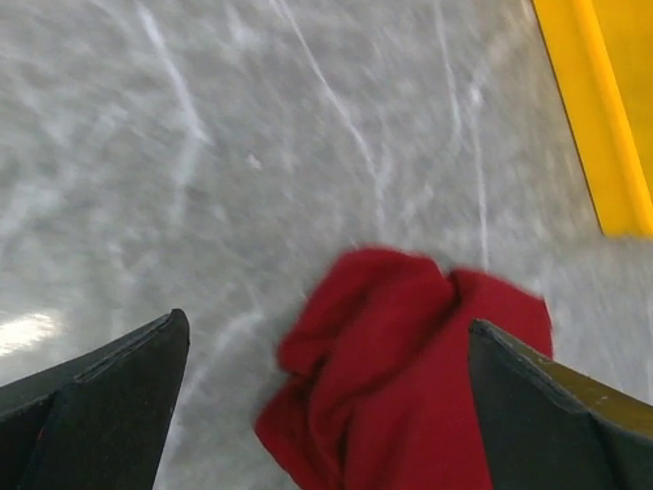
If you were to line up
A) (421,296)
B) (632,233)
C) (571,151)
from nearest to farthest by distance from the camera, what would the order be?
1. (421,296)
2. (632,233)
3. (571,151)

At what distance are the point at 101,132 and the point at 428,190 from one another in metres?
0.251

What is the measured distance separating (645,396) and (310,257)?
388 mm

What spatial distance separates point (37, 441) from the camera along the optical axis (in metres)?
0.079

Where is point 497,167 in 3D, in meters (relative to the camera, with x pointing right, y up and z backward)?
(0.158, 0.072, -0.470)

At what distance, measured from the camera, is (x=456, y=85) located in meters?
0.469

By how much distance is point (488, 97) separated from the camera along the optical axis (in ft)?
1.586

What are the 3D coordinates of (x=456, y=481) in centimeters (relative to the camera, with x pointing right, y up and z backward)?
(7.1, -12.9, -26.9)

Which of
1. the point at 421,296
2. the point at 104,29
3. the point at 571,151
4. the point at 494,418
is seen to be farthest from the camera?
the point at 571,151

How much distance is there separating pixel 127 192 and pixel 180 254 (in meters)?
0.051

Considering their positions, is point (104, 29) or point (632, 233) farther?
point (632, 233)

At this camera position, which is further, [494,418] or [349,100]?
[349,100]

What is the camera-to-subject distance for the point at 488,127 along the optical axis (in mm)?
476

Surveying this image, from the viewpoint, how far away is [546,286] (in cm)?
46.8

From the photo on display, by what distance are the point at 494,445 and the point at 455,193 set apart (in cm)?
34.5

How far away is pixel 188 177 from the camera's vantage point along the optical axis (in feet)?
1.141

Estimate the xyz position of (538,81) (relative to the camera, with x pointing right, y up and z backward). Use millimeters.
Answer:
(218, 167, -519)

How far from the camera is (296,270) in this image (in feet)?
1.203

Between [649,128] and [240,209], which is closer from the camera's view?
[240,209]

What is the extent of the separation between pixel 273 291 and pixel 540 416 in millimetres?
275

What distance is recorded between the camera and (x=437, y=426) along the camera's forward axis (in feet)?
0.900

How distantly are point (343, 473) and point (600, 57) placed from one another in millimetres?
440

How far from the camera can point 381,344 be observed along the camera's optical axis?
29.9 centimetres
